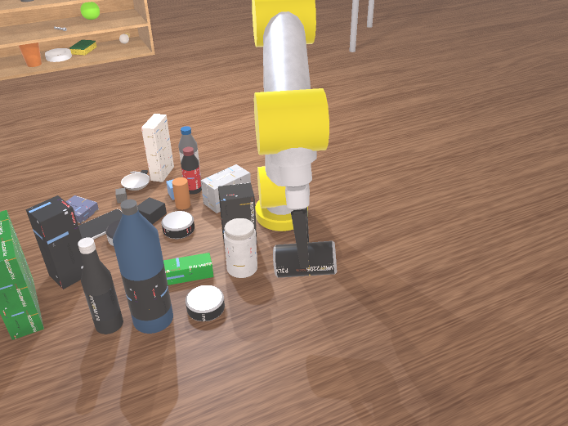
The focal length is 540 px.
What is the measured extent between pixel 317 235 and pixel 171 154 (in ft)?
1.839

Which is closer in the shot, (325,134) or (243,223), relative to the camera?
(325,134)

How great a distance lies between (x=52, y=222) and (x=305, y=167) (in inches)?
23.20

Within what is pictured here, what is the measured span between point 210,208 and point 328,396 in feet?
2.221

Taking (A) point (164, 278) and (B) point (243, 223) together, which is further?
(B) point (243, 223)

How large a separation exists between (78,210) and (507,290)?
1.120 meters

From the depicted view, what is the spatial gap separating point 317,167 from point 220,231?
1.396ft

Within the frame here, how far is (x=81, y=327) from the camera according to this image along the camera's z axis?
117.7 cm

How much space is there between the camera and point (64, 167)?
1.716m

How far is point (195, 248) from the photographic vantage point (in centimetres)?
138.9

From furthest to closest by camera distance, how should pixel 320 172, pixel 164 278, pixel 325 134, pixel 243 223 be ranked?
pixel 320 172 → pixel 243 223 → pixel 164 278 → pixel 325 134

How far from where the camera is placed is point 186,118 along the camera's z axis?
1.981 meters

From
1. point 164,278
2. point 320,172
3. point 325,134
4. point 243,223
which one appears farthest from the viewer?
point 320,172

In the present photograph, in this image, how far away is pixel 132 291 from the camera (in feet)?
3.578

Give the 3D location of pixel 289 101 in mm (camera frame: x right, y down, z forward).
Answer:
(10, -187, 910)

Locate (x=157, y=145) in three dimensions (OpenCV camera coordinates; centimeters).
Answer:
(-36.9, -19.8, 156.8)

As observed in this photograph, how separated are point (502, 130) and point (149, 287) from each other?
1376 mm

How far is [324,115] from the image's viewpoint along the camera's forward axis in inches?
35.77

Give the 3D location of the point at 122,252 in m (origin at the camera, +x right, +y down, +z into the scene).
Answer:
(-0.309, 0.075, 1.030)

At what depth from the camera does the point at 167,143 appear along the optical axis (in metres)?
1.640

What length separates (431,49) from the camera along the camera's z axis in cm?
253.7

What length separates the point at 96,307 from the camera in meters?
1.111
